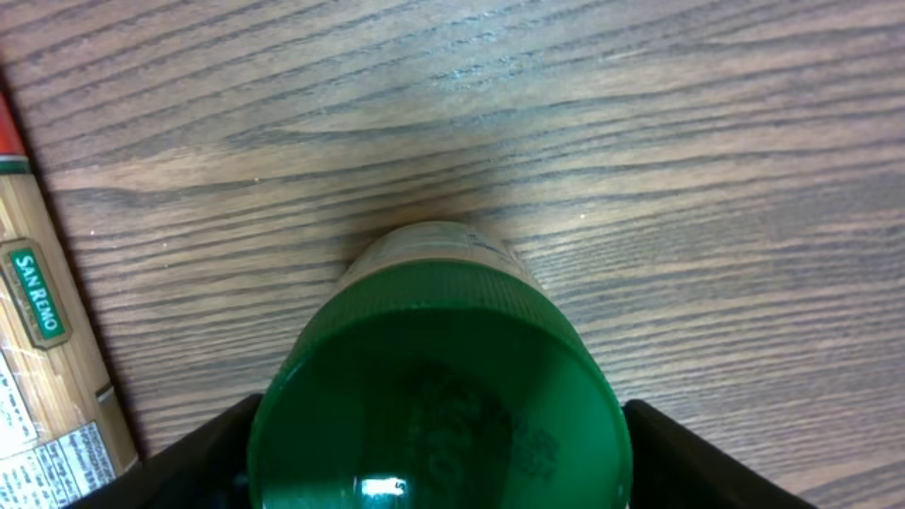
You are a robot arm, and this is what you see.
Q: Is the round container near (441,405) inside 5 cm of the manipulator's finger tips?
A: yep
